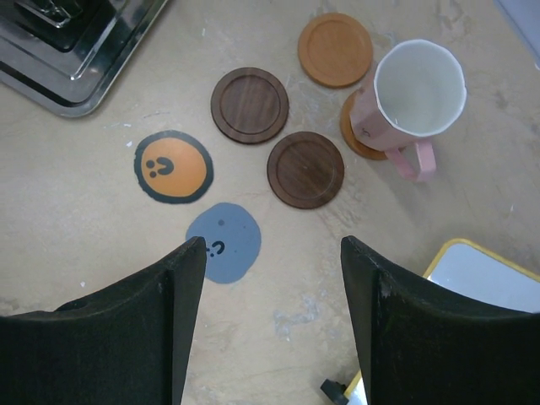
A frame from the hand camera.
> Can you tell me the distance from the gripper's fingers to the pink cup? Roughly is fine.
26 cm
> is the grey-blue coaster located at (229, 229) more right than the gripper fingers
no
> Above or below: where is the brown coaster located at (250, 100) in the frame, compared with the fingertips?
above
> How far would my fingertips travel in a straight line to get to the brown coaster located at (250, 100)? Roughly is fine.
27 cm
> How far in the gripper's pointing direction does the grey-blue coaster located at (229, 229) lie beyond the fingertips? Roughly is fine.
14 cm
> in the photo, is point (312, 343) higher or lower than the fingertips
lower
